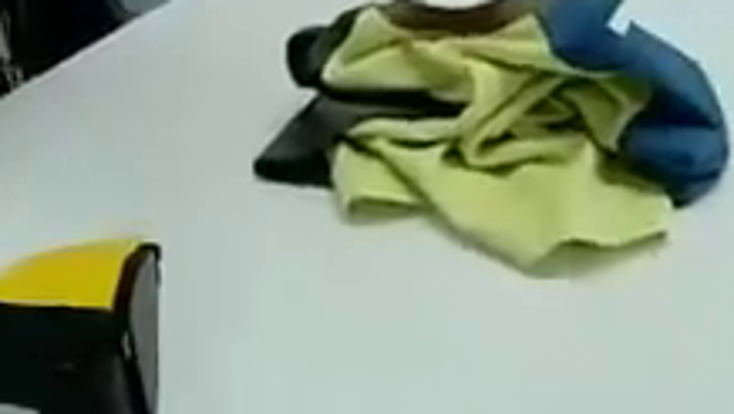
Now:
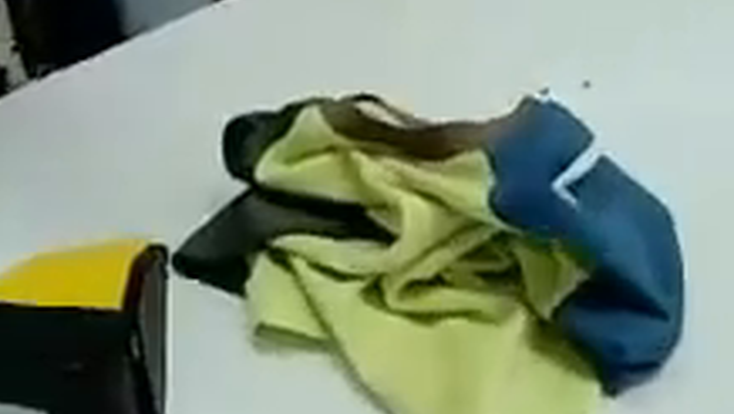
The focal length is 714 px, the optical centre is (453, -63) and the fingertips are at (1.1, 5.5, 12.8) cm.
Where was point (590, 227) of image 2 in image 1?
[641, 59]
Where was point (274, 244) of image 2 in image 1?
[352, 133]
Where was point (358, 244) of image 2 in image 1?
[429, 120]
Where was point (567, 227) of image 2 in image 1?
[623, 61]
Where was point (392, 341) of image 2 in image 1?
[477, 192]
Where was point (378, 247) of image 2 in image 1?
[449, 117]
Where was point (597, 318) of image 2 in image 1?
[661, 135]
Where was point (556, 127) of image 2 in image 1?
out of view
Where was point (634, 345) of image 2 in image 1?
[697, 155]
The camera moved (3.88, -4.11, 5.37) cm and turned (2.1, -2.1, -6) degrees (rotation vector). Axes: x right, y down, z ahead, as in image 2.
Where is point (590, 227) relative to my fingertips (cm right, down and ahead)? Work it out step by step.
Match in image 1: (641, 59)
Lens distortion: too large to triangulate
Depth ≈ 27.8 cm
Right of the camera ≈ 5.8 cm
Down from the camera ≈ 12.2 cm
Offset = (right, down, depth) − fingertips = (5.8, 12.2, 27.8) − (1.1, 5.5, 12.8) = (4.7, 6.7, 15.0) cm
Would closing now pinch that exact spot? no
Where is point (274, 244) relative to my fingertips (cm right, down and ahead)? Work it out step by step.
Match in image 1: (352, 133)
Lens distortion: too large to triangulate
Depth ≈ 34.7 cm
Right of the camera ≈ -9.6 cm
Down from the camera ≈ 16.4 cm
Offset = (right, down, depth) − fingertips = (-9.6, 16.4, 34.7) − (1.1, 5.5, 12.8) = (-10.7, 10.9, 21.9) cm
Would closing now pinch that exact spot? no
